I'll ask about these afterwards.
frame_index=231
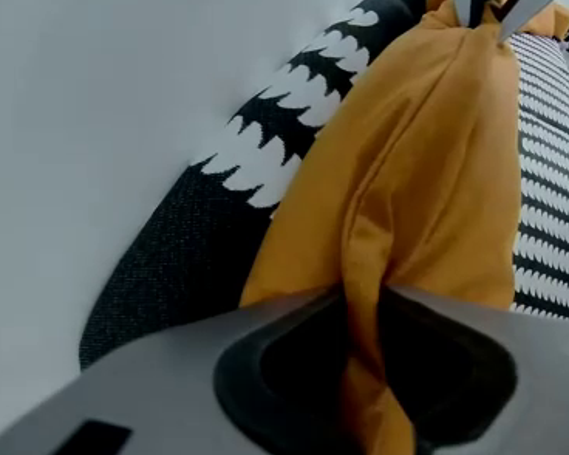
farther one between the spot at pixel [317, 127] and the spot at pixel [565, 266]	The spot at pixel [565, 266].
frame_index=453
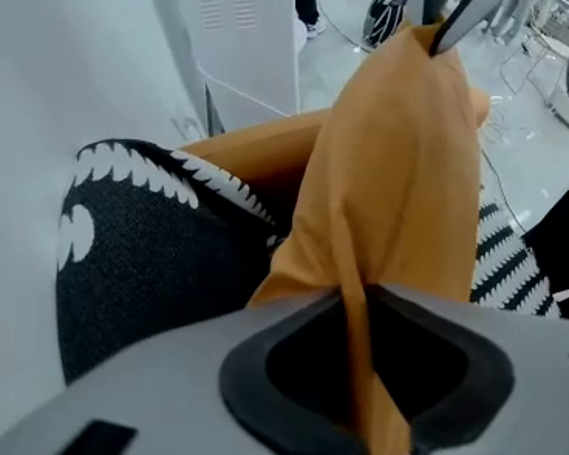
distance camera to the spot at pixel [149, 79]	45 cm.
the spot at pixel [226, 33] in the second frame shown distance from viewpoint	51 cm.
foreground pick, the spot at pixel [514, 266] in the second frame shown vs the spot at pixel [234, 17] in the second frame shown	The spot at pixel [514, 266] in the second frame shown.
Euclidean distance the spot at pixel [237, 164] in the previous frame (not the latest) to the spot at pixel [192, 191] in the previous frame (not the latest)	3 cm.
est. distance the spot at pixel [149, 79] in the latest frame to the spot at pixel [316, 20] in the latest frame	158 cm.
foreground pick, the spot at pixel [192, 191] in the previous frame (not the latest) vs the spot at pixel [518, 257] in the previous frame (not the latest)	The spot at pixel [192, 191] in the previous frame (not the latest).
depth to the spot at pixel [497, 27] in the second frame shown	134 cm.
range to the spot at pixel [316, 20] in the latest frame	133 cm.
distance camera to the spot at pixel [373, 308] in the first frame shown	10 cm.
